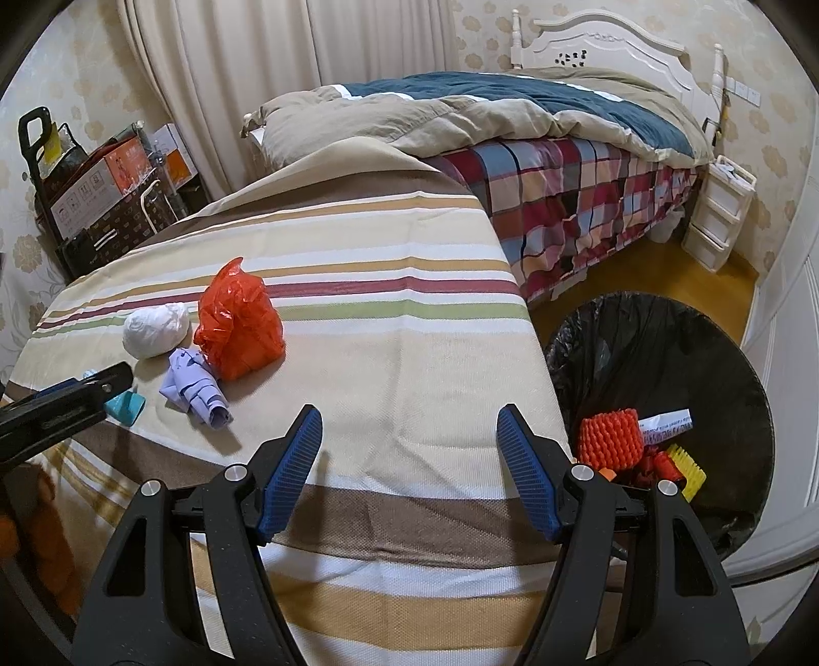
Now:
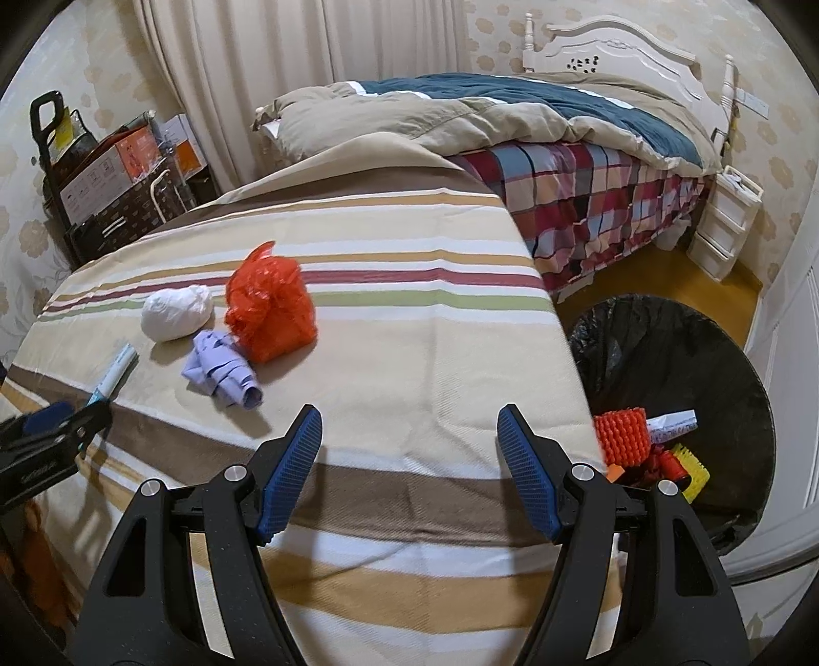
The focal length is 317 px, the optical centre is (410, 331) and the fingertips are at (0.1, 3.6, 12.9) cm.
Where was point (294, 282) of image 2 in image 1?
[258, 299]
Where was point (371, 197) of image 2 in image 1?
[345, 204]
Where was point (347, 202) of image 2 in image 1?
[322, 210]
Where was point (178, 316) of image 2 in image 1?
[155, 335]
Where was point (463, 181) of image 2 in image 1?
[440, 183]
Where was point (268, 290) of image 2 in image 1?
[231, 310]
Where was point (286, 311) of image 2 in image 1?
[250, 329]
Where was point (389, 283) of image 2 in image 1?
[358, 294]
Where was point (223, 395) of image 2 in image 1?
[195, 413]
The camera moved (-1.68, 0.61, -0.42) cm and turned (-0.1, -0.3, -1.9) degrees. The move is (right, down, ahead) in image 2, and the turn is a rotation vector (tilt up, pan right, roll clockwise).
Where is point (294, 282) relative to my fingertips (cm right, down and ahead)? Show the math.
Match in image 1: (258, 299)
Lens distortion: too large to triangulate
Depth ~ 14.9 cm
Right of the camera ~ -5.8 cm
Down from the camera ~ -2.4 cm
From the fingertips = (right, down, depth) - fingertips = (-5.8, -2.4, 14.9) - (0.1, 3.6, 12.9) = (-5.9, -6.0, 2.0) cm
Between the fingers? no
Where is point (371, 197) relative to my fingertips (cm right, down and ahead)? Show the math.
Match in image 1: (345, 204)
Lens distortion: small
With the camera's turn undone = (345, 204) rotated by (0.1, 0.3, 1.9) degrees = (351, 201)
Parallax in x = 351 - 371 = -20 px
Pixels from centre = 351 - 410 = -59 px
Depth = (focal length * move right - pixels from centre * move ahead) / parallax = (317 * (-1.68) - (-59) * (-0.42)) / (-20) = (-532.56 - 24.78) / (-20) = -557.34 / (-20) = 27.9 cm
Right of the camera ~ -3.7 cm
Down from the camera ~ -12.6 cm
From the fingertips = (right, down, depth) - fingertips = (-3.7, -12.6, 27.9) - (0.1, 3.6, 12.9) = (-3.8, -16.2, 15.0) cm
Between the fingers? no
